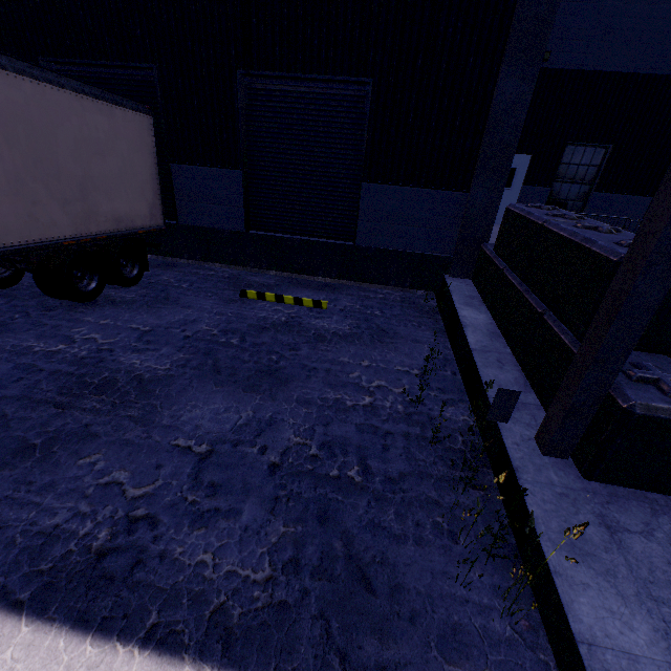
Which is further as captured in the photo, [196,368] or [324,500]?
[196,368]

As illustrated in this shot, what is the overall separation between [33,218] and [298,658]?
729 cm

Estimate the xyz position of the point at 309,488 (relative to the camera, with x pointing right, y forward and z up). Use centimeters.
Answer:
(-26, 341, -155)

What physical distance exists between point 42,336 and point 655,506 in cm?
848

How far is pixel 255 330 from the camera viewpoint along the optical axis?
6.62 metres

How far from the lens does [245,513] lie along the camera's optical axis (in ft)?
10.2

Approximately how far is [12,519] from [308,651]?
271 centimetres

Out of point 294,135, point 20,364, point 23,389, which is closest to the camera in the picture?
point 23,389

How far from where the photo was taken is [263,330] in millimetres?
6652

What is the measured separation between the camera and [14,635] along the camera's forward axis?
218cm

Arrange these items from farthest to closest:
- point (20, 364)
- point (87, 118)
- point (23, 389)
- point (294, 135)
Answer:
1. point (294, 135)
2. point (87, 118)
3. point (20, 364)
4. point (23, 389)

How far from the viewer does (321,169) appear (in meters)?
8.27

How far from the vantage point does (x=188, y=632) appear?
2.28 meters

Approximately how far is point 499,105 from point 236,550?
8.65 m

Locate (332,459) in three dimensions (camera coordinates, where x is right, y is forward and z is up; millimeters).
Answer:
(-30, 3781, -1400)

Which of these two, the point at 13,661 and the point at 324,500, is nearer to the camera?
the point at 13,661

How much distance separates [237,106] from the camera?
25.4ft

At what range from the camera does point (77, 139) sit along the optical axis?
6.27 m

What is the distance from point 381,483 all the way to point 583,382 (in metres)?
2.17

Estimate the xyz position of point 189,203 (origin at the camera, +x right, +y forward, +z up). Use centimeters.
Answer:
(-393, 902, 354)

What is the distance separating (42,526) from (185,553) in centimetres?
125

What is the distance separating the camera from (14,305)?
6.68 metres

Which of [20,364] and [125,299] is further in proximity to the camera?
[125,299]
